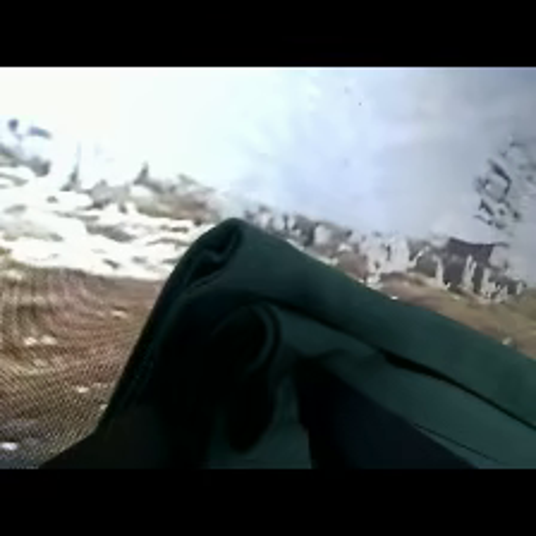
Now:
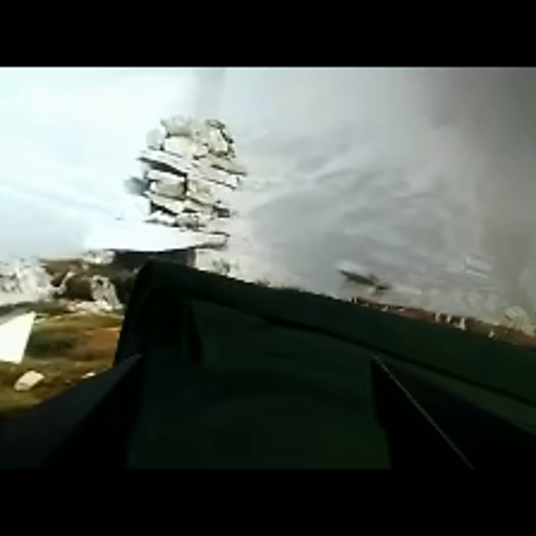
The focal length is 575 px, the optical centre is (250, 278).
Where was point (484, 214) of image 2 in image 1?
out of view
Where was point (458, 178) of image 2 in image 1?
out of view
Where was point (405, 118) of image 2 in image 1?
out of view
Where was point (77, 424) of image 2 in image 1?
on the gripper
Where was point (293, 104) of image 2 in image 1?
out of view
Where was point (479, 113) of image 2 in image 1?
out of view
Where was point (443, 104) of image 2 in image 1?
out of view
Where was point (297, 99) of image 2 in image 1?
out of view
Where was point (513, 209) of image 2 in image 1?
out of view
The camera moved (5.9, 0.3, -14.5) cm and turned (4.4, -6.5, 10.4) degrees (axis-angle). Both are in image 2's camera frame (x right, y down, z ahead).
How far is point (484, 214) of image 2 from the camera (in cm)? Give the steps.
In image 1: out of view, so can't triangulate
Depth by eye ≈ 40.2 cm
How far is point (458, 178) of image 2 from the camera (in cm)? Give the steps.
In image 1: out of view, so can't triangulate
Depth by eye ≈ 38.7 cm
